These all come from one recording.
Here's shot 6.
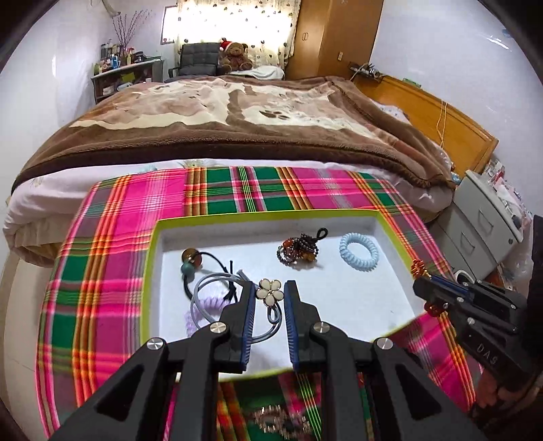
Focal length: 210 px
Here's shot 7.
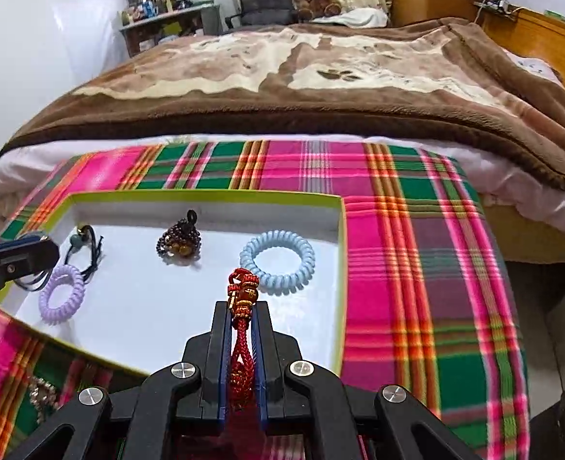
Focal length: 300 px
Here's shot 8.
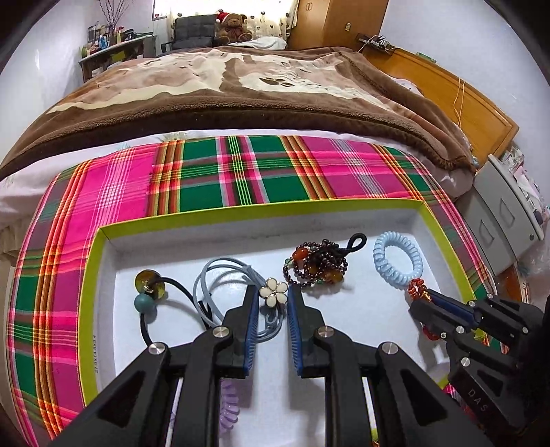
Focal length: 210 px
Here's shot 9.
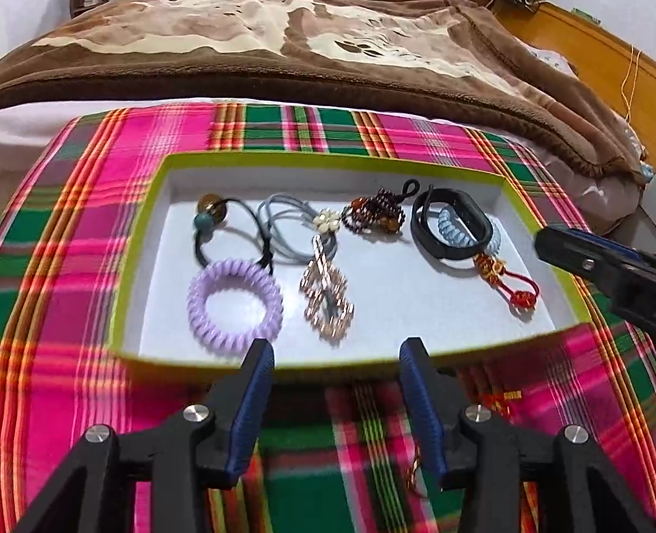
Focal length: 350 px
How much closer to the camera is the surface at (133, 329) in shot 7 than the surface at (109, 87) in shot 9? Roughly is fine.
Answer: 8 in
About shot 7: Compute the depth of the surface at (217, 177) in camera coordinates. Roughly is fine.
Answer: 12 in
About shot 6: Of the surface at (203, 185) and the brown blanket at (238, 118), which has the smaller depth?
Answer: the surface at (203, 185)
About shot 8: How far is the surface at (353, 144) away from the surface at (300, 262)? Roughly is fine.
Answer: 8 in
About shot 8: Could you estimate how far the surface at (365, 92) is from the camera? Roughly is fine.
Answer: 31 in
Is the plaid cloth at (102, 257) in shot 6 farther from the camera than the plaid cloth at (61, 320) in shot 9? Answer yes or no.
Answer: yes
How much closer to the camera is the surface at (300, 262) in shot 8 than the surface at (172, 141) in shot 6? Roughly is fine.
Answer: 10 in
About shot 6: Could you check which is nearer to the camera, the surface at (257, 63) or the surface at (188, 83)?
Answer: the surface at (188, 83)
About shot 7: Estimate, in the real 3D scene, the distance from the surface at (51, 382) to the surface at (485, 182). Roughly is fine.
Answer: 24 in
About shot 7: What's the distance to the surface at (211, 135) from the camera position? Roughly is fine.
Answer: 19 in
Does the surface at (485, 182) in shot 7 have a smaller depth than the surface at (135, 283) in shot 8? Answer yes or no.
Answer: no
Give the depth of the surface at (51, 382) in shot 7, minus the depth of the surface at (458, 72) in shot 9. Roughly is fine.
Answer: -24 in
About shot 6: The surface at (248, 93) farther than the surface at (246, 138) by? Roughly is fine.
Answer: 23 in
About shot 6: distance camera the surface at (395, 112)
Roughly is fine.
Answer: 41 in
